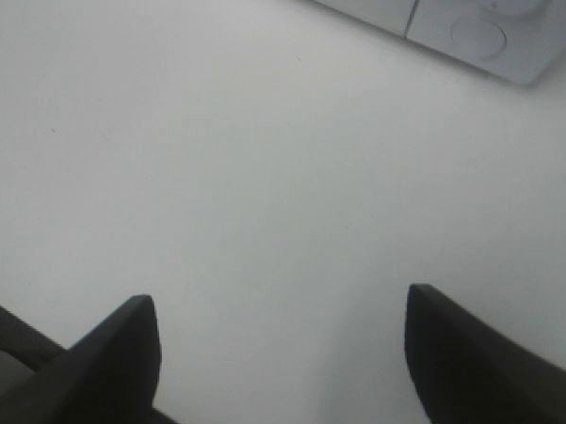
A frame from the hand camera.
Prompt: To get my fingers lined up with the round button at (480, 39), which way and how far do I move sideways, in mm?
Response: Right 135mm

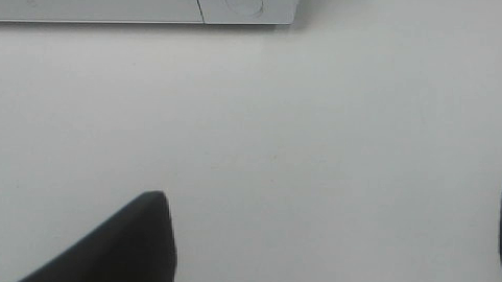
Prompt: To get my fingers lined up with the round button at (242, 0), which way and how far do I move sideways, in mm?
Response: Left 79mm

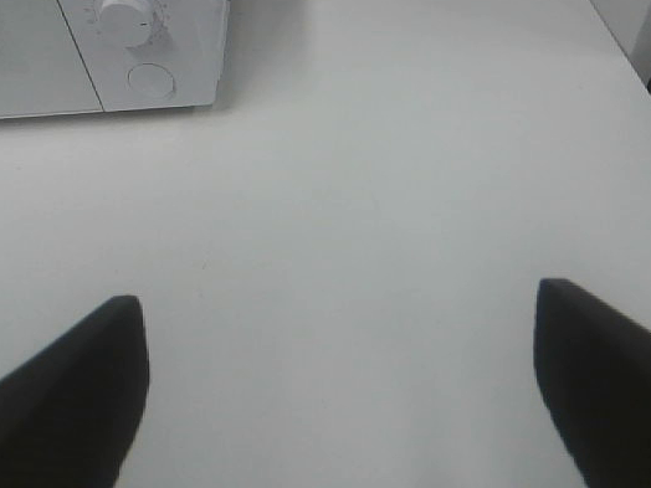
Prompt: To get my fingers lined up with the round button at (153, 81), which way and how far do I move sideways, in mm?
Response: Left 139mm

